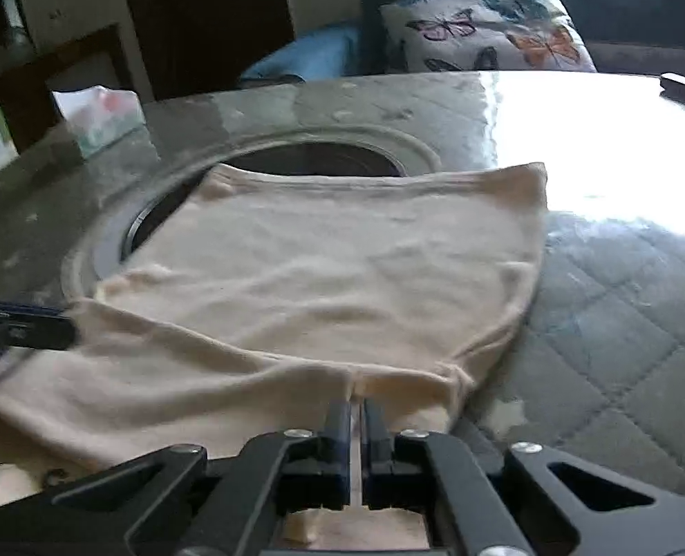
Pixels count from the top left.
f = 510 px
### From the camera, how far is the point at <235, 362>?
21.9 centimetres

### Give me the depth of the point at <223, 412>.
20.1 centimetres

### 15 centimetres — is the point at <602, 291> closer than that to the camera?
no

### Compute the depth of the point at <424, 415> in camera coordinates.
20.0 centimetres

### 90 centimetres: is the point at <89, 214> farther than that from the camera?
no

